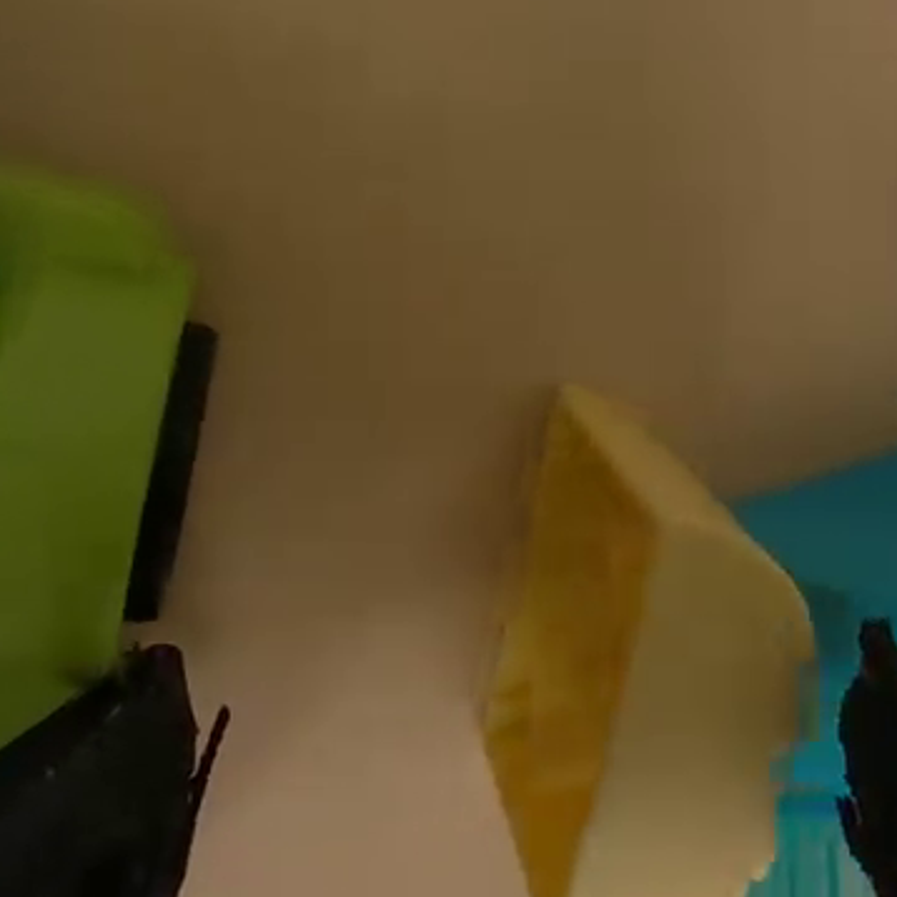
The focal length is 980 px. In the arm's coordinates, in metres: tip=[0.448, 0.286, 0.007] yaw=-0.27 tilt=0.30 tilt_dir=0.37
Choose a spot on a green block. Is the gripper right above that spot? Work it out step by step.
Green block: pixel (66, 469)
Where the gripper would land: (513, 701)
Gap right in the image ≈ -0.037 m
Gap up in the image ≈ 0.029 m
Image right, in the arm's axes = (cos(yaw), sin(yaw)) = (cos(-0.27), sin(-0.27)) = (0.964, -0.267)
Image up, in the arm's axes = (-sin(yaw), cos(yaw)) = (0.267, 0.964)
Move = gap right × image right + gap up × image up = -0.037 × (0.964, -0.267) + 0.029 × (0.267, 0.964) = (-0.028, 0.038) m
Target = tip + move = (0.448, 0.286) + (-0.028, 0.038) = (0.420, 0.324) m
Length of the move = √((-0.028)² + 0.038²) = 0.047 m
Lined up (within 0.02 m)? 0.047 ≥ 0.02, so no
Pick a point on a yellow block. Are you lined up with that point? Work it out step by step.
Yellow block: pixel (675, 705)
Where the gripper would land: (513, 701)
Gap right in the image ≈ 0.011 m
Gap up in the image ≈ 0.006 m
Image right, in the arm's axes = (cos(yaw), sin(yaw)) = (cos(-0.27), sin(-0.27)) = (0.964, -0.267)
Image up, in the arm's axes = (-sin(yaw), cos(yaw)) = (0.267, 0.964)
Move = gap right × image right + gap up × image up = 0.011 × (0.964, -0.267) + 0.006 × (0.267, 0.964) = (0.012, 0.003) m
Target = tip + move = (0.448, 0.286) + (0.012, 0.003) = (0.460, 0.289) m
Length of the move = √(0.012² + 0.003²) = 0.012 m
Lined up (within 0.02 m)? 0.012 < 0.02, so yes
